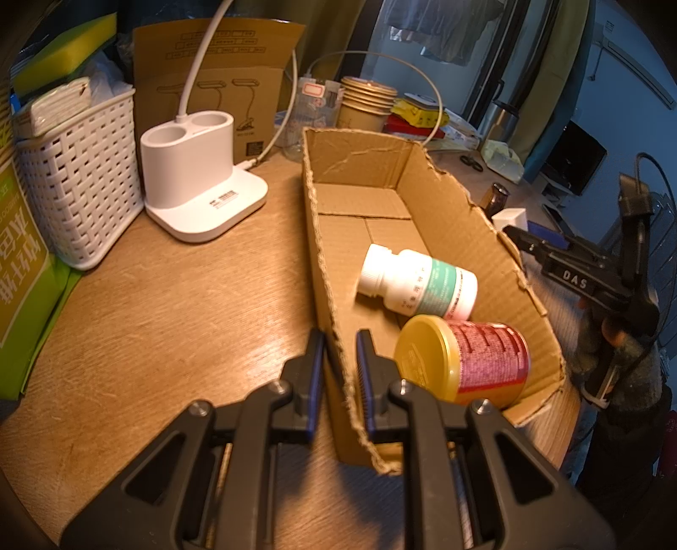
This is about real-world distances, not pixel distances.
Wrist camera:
The distance from the spot at pixel [508, 280] to the spot at pixel [402, 186] is 17 centimetres.
The vector from the spot at pixel [155, 409] to the spot at pixel [315, 425] has a length of 10 centimetres.
The spot at pixel [315, 425] appears at a camera distance of 7 centimetres.
Along the camera's viewing axis, the spot at pixel [402, 186] is 27 centimetres out.
